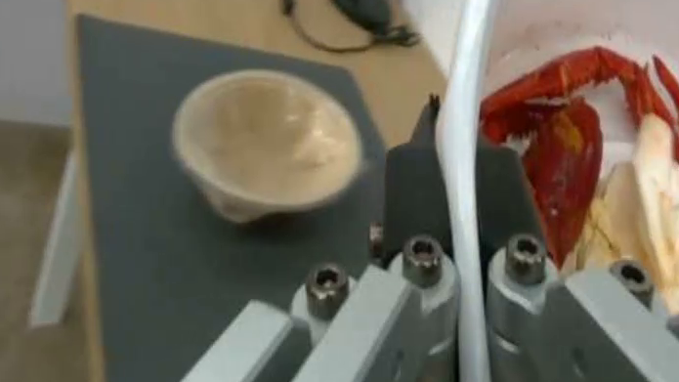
Before I pick it up, is the round beige bowl wider than 6 cm?
yes
From the camera, how far is the round beige bowl? A rough figure will do.
57 cm
